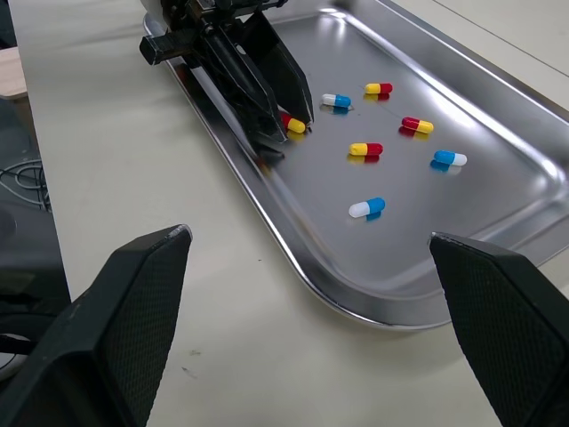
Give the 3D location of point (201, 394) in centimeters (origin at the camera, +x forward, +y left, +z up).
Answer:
(13.0, 3.2, -6.8)

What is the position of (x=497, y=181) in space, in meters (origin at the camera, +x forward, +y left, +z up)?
(0.207, -0.128, 0.020)

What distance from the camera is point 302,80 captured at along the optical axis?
0.22 m

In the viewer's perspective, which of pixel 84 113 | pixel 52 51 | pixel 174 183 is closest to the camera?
pixel 174 183

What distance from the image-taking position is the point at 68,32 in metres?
0.29

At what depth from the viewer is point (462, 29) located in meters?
0.33

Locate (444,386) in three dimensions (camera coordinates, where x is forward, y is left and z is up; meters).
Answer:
(0.133, -0.062, -0.066)

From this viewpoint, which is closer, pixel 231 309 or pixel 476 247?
pixel 476 247

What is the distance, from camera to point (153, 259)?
2.93 inches

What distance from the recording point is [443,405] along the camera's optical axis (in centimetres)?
12.8

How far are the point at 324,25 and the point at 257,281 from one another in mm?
259

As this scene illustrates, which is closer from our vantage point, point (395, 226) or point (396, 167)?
point (395, 226)

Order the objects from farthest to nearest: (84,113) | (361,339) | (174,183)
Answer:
(84,113)
(174,183)
(361,339)

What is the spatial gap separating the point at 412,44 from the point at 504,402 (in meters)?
0.28

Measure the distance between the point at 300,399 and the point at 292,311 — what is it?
0.04 meters

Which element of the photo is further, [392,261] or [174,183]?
[174,183]

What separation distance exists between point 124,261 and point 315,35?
0.953 feet

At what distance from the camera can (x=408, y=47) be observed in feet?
0.94

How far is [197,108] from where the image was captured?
19.7cm

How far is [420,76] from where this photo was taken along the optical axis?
0.893 feet

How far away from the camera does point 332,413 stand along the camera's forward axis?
5.03 inches

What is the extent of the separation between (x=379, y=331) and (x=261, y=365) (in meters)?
0.05

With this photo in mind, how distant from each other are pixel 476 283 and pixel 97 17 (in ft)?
1.20
